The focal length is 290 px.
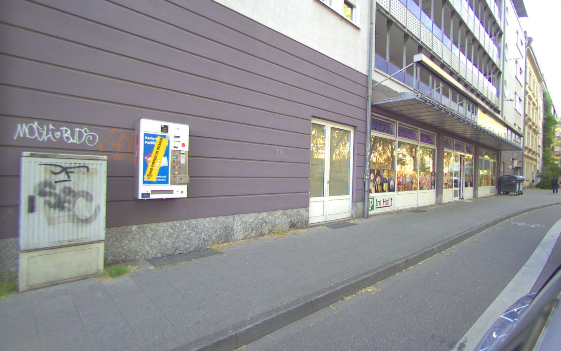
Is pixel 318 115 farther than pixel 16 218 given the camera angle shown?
Yes

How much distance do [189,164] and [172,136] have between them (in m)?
0.59

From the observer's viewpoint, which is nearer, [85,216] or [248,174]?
[85,216]

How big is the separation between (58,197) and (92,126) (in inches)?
37.5

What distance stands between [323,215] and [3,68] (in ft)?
19.8

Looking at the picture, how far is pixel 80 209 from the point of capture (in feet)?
10.8

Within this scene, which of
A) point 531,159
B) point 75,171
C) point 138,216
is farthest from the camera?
point 531,159

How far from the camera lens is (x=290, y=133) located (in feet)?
19.9

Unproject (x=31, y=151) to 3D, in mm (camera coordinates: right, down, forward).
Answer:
(-2505, -206, 2964)

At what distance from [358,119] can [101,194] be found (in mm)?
6426

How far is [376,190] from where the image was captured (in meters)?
8.96

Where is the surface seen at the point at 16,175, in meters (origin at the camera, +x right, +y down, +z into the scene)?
(-2.80, 0.03, 3.13)

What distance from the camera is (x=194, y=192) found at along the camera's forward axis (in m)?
4.59

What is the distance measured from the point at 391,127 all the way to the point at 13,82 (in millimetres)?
9689

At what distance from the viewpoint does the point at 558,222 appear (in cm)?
939

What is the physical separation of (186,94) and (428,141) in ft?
34.6

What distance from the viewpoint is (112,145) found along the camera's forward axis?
149 inches

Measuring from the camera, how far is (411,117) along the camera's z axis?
33.5ft

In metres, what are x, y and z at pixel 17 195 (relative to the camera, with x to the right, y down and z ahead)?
(-2.76, 0.24, 3.09)

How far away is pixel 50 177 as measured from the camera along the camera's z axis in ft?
10.1

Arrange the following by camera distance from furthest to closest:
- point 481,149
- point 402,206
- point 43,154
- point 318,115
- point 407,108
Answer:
point 481,149 → point 402,206 → point 407,108 → point 318,115 → point 43,154

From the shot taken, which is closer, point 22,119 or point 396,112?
point 22,119

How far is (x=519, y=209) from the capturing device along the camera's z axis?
1180 centimetres
